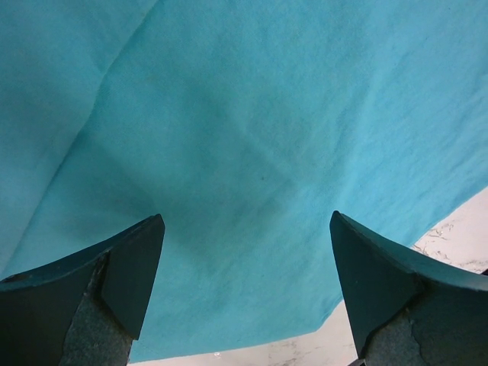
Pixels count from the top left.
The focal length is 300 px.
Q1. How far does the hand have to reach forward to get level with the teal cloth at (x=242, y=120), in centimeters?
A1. The teal cloth at (x=242, y=120): 3.2 centimeters.

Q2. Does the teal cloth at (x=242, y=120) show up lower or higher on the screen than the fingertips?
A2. The teal cloth at (x=242, y=120) is higher in the photo.

